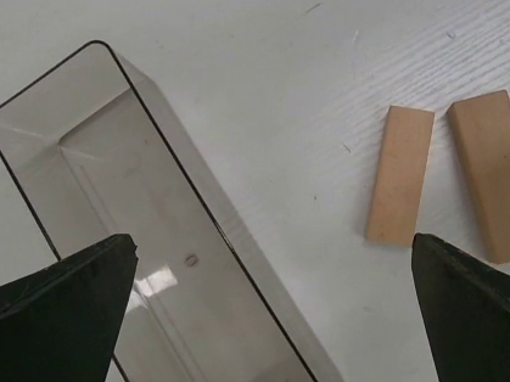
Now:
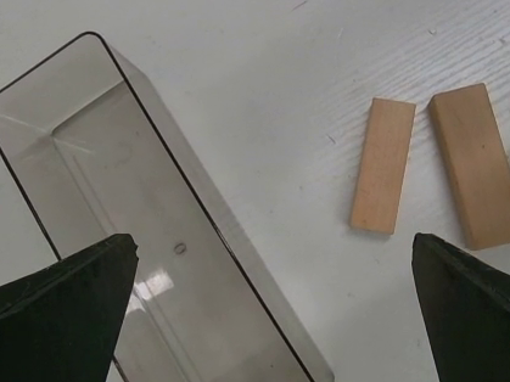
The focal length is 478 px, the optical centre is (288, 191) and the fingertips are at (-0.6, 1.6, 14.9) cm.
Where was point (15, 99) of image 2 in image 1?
[20, 109]
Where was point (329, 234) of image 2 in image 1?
[345, 246]
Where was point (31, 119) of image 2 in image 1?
[37, 129]
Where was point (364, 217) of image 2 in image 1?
[381, 229]
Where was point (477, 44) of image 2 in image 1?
[498, 48]
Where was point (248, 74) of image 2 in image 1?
[259, 80]
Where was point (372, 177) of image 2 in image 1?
[389, 188]
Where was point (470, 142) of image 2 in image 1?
[491, 152]
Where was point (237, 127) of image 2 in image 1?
[248, 134]
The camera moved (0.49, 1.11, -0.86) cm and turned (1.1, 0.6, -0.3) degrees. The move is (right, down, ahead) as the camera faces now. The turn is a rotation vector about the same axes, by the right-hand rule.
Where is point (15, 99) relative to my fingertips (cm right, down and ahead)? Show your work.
Same point in image 1: (20, 109)
Lens distortion: small
With the camera's turn undone = (20, 109) rotated by (-1.1, -0.6, 0.3) degrees = (15, 117)
Shift in y = 117 - 99 = 18 px
Pixels from centre = 117 - 191 = -74 px
Depth = (focal length × move down - pixels from centre × move ahead) / shift = (478 × 1.11 - (-74) × (-0.86)) / 18 = (530.58 - 63.64) / 18 = 466.94 / 18 = 25.9 cm
Right of the camera ≈ -15.0 cm
Down from the camera ≈ -5.1 cm
From the fingertips = (right, down, depth) - fingertips = (-15.0, -5.1, 25.9) - (-0.6, 1.6, 14.9) = (-14.4, -6.7, 11.0) cm
If I closed now, would that point be between the fingertips? no
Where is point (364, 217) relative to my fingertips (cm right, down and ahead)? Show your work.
Same point in image 1: (381, 229)
Lens distortion: small
With the camera's turn undone = (381, 229) rotated by (-1.1, -0.6, 0.3) degrees = (376, 239)
Shift in y = 239 - 217 = 22 px
Pixels from centre = 239 - 191 = 48 px
Depth = (focal length × move down - pixels from centre × move ahead) / shift = (478 × 1.11 - 48 × (-0.86)) / 22 = (530.58 - (-41.28)) / 22 = 571.86 / 22 = 26.0 cm
Right of the camera = (x - centre x) × depth / focal length = (364 - 288) × 26.0 / 478 = 4.1 cm
Down from the camera = (y - centre y) × depth / focal length = (217 - 191) × 26.0 / 478 = 1.4 cm
From the fingertips = (right, down, depth) - fingertips = (4.1, 1.4, 26.0) - (-0.6, 1.6, 14.9) = (4.7, -0.2, 11.1) cm
If I closed now, would that point be between the fingertips? no
